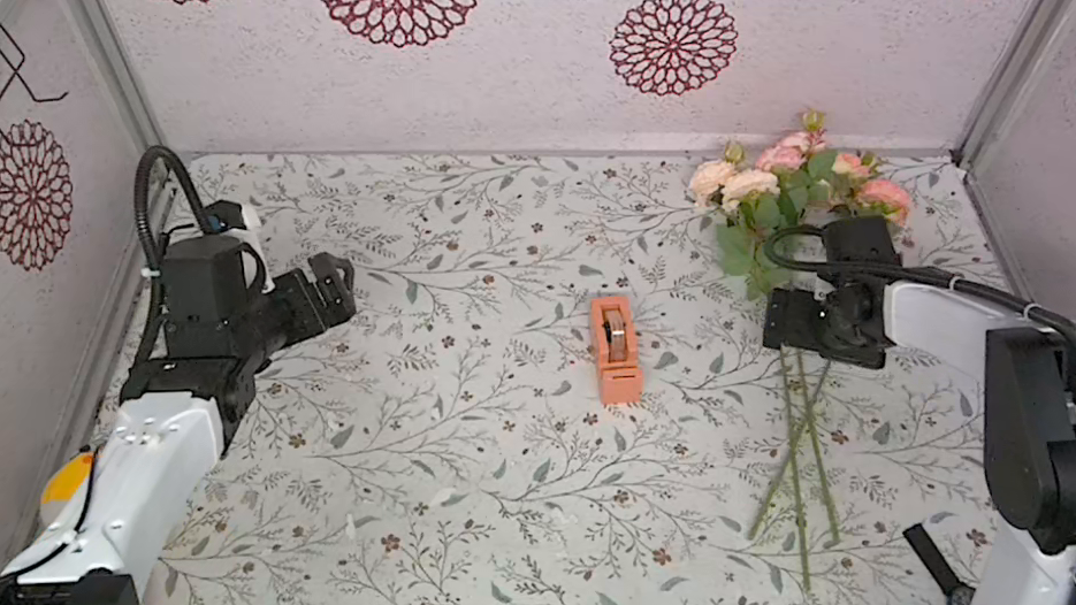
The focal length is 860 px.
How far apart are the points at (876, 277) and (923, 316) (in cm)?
7.2
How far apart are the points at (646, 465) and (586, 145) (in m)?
0.513
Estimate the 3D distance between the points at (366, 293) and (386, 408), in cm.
16.5
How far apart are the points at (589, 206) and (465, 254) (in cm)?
19.0
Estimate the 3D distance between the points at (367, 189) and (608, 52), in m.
0.383
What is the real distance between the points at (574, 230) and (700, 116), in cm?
26.8
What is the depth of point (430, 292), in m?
1.089
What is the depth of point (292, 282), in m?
0.775
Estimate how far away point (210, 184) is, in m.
1.206
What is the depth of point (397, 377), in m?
1.010
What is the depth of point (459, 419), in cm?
97.6
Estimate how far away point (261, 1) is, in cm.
108.1
